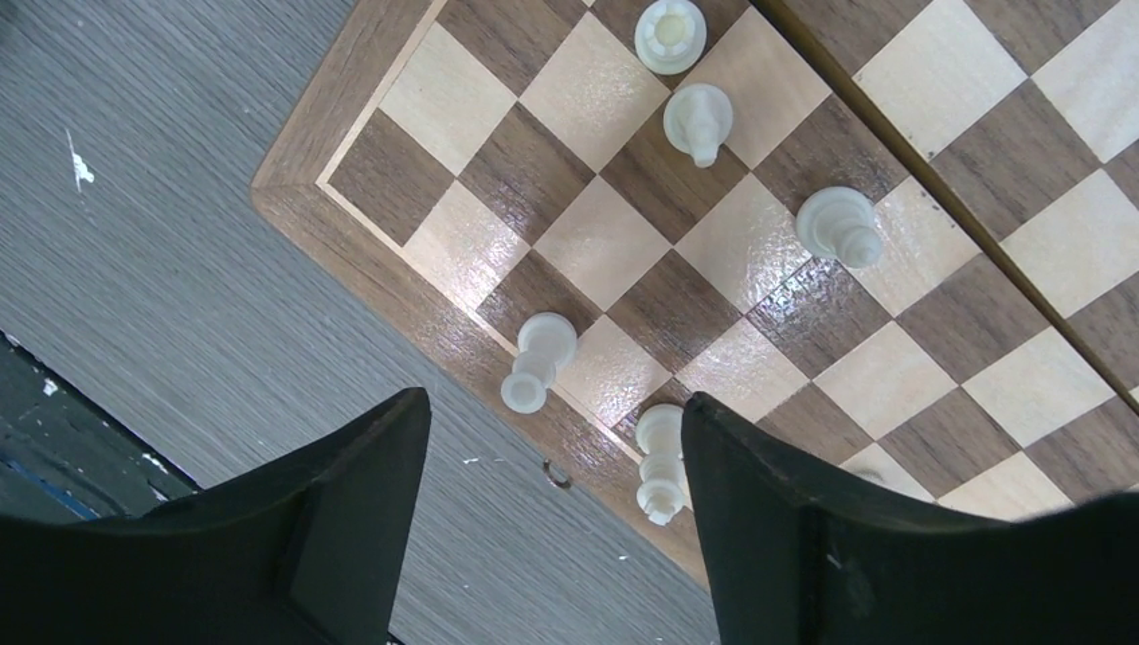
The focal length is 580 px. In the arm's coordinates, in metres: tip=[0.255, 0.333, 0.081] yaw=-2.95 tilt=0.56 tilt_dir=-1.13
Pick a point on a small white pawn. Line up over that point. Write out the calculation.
Small white pawn: pixel (547, 336)
Where the gripper would land: (562, 368)
Gap right in the picture ≈ -0.007 m
Gap up in the picture ≈ 0.005 m
Picture right, in the arm's axes = (cos(yaw), sin(yaw)) = (cos(-2.95), sin(-2.95)) = (-0.982, -0.190)
Picture up, in the arm's axes = (-sin(yaw), cos(yaw)) = (0.190, -0.982)
Move = gap right × picture right + gap up × picture up = -0.007 × (-0.982, -0.190) + 0.005 × (0.190, -0.982) = (0.008, -0.004) m
New position = tip + move = (0.255, 0.333) + (0.008, -0.004) = (0.263, 0.329) m
Length of the move = √(0.008² + (-0.004)²) = 0.009 m
Lined up to begin with (within 0.02 m)? 0.009 < 0.02, so yes
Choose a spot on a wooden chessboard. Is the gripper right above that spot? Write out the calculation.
Wooden chessboard: pixel (476, 180)
Where the gripper would land: (562, 368)
Gap right in the picture ≈ -0.030 m
Gap up in the picture ≈ 0.051 m
Picture right, in the arm's axes = (cos(yaw), sin(yaw)) = (cos(-2.95), sin(-2.95)) = (-0.982, -0.190)
Picture up, in the arm's axes = (-sin(yaw), cos(yaw)) = (0.190, -0.982)
Move = gap right × picture right + gap up × picture up = -0.030 × (-0.982, -0.190) + 0.051 × (0.190, -0.982) = (0.039, -0.044) m
New position = tip + move = (0.255, 0.333) + (0.039, -0.044) = (0.294, 0.289) m
Length of the move = √(0.039² + (-0.044)²) = 0.059 m
Lined up (within 0.02 m)? 0.059 ≥ 0.02, so no
